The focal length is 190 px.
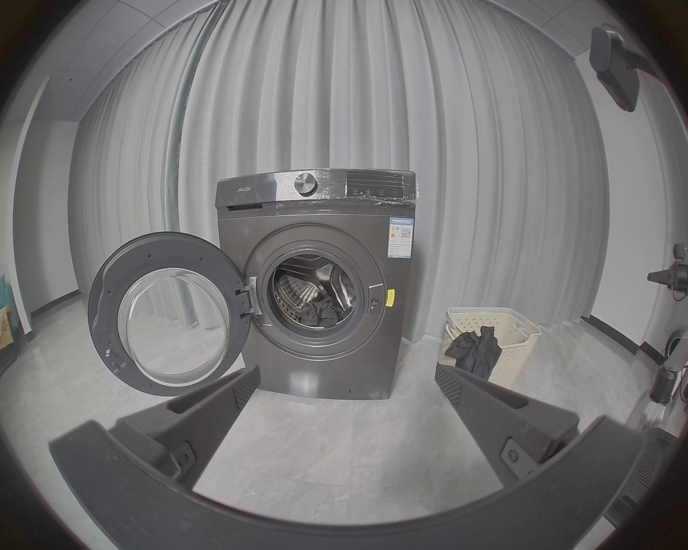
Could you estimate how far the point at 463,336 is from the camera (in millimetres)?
551

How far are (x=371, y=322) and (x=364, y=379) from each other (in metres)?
0.26

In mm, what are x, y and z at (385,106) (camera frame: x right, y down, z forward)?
(210, -865, 741)

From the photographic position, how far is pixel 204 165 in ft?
2.73

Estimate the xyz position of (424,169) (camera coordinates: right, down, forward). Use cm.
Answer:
(41.1, -53.4, 82.7)

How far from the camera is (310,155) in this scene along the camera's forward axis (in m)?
0.85

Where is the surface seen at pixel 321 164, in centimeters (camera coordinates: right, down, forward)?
(-11.7, -58.4, 89.6)

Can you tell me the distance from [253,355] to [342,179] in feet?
2.26

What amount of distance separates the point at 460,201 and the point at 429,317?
0.72m

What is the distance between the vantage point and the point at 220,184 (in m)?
0.48

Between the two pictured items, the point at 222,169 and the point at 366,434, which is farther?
the point at 222,169

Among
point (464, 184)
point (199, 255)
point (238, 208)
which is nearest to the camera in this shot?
point (199, 255)

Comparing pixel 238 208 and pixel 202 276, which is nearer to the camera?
pixel 202 276

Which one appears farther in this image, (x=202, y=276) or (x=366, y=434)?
(x=366, y=434)

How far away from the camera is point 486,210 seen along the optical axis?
2.786 feet

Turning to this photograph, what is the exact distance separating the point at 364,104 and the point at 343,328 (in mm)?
1091

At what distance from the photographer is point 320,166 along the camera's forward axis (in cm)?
88.9

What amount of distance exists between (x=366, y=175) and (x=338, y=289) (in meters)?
0.52

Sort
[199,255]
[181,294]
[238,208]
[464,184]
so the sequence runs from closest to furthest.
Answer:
[199,255]
[238,208]
[464,184]
[181,294]

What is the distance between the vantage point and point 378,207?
0.48 m

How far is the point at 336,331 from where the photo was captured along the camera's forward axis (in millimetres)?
615

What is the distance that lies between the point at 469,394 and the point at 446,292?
109.8 cm

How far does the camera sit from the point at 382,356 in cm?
61.3
